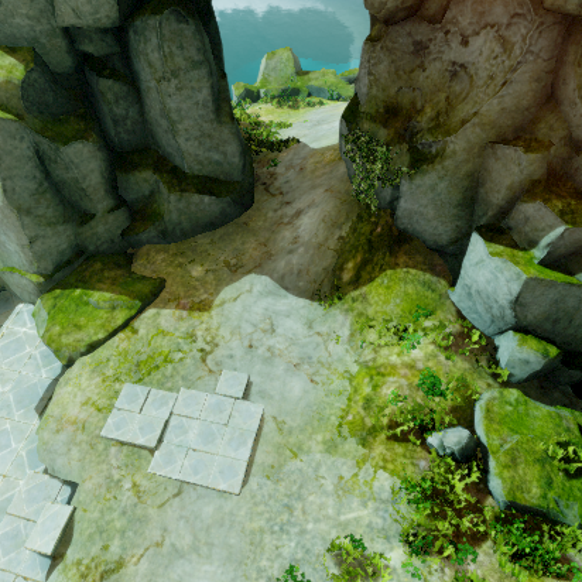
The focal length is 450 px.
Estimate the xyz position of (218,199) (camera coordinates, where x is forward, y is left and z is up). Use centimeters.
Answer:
(1609, 265, 324)

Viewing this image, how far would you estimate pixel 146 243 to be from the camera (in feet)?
53.4

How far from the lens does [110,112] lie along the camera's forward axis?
14983 mm

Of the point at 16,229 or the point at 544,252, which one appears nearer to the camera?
the point at 544,252

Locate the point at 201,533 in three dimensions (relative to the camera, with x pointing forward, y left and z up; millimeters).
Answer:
(10066, 2084, -5570)

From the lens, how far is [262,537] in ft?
32.7

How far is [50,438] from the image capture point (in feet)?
38.7

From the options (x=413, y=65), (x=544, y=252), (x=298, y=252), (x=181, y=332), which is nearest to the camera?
(x=544, y=252)

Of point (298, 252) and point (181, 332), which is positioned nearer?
point (181, 332)

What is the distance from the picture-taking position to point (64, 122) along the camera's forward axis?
47.0ft

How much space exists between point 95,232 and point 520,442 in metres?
14.2

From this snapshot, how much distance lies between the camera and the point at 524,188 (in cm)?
1081

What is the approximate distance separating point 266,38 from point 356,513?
270 ft

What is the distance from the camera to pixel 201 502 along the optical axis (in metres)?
10.5

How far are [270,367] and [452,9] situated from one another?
32.5 feet

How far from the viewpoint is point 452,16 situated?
1108cm

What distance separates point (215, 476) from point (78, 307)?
7.44m

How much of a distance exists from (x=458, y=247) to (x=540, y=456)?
17.5 feet

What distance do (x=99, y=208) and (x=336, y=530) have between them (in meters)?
12.5

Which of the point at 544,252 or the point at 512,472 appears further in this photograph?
the point at 544,252

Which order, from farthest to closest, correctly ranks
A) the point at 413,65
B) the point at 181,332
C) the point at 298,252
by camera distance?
1. the point at 298,252
2. the point at 181,332
3. the point at 413,65

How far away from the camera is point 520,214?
10.8 m

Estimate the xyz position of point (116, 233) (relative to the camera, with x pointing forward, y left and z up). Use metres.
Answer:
(16.22, 6.45, 2.10)
